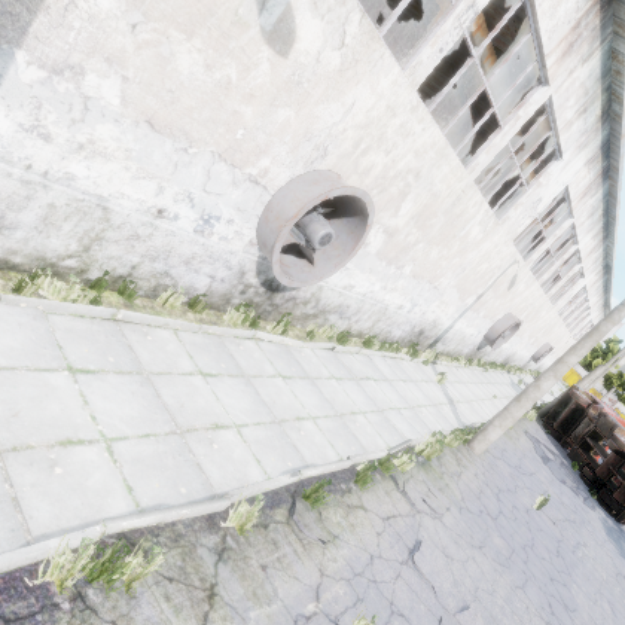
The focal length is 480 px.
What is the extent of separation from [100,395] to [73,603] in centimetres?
236

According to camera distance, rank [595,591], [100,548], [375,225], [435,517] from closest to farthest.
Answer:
[100,548] → [435,517] → [375,225] → [595,591]

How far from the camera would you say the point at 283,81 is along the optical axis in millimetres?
6627

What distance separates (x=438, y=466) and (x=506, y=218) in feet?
27.4

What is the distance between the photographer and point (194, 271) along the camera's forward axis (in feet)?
27.2

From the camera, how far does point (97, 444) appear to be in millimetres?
5158

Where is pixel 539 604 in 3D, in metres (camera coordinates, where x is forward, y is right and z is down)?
(8.67, 4.39, 5.64)

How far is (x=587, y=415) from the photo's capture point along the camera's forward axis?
23.6 m

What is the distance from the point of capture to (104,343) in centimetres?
652

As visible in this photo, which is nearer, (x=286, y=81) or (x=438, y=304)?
(x=286, y=81)

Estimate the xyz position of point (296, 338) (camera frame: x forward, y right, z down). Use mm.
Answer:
(11071, -299, 611)

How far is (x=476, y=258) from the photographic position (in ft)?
50.5

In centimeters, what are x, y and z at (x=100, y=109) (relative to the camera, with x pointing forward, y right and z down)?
(562, -231, -225)

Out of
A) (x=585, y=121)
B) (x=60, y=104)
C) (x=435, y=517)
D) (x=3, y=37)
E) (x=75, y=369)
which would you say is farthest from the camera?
(x=585, y=121)

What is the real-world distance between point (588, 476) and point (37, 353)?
2303cm

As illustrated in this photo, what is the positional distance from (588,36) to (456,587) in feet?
37.7

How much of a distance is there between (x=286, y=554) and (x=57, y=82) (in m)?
5.67

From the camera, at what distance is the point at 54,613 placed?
3699 millimetres

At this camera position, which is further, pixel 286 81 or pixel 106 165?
pixel 286 81

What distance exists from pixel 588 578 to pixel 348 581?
9459mm

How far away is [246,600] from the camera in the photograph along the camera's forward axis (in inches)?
188

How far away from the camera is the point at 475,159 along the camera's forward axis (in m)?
11.3

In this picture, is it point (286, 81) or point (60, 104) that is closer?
point (60, 104)
